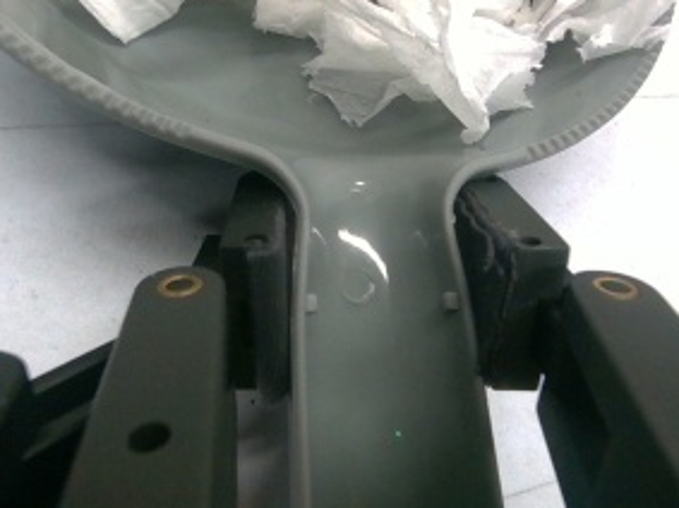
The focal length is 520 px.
Query: Please identify which of the spot at (591, 34) and the spot at (291, 252) is nearest the camera. Use a full sentence.
Result: Measured from the camera, the closer of the spot at (591, 34) and the spot at (291, 252) is the spot at (291, 252).
Query: What's the camera's distance to the paper scraps @ (425, 29)? Round it. Use a full sentence.
Result: Looking through the camera, the paper scraps @ (425, 29) is about 0.11 m away.
